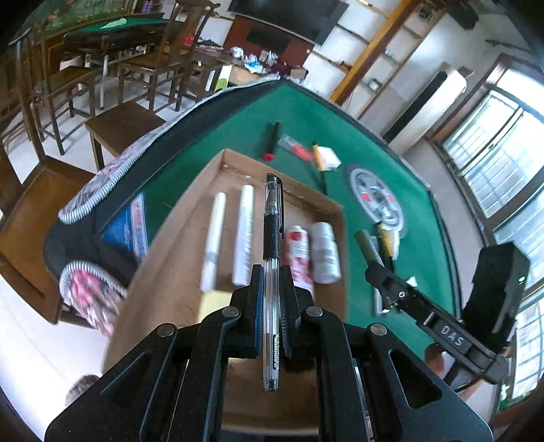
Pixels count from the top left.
Would the cardboard box @ (190, 217) be more than 10 cm from the camera in this shot?
yes

Estimate how far from the lens the white bottle @ (324, 251) is.
25.3 cm

i need the depth for pixel (320, 211)
32.2 cm

Of the red-and-white bottle @ (297, 248) and pixel (405, 166), which has the smaller depth?
the red-and-white bottle @ (297, 248)

Determine whether pixel (214, 134) is positioned at a distance of less than 50 cm from the camera.
yes

Please verify whether the lens is less than 11 cm from pixel (138, 273).
no

depth of pixel (235, 139)
35.8 cm

Could you tell me how far apart the white bottle @ (324, 251) and the cardboard box @ (190, 217) really are?
16.6 cm

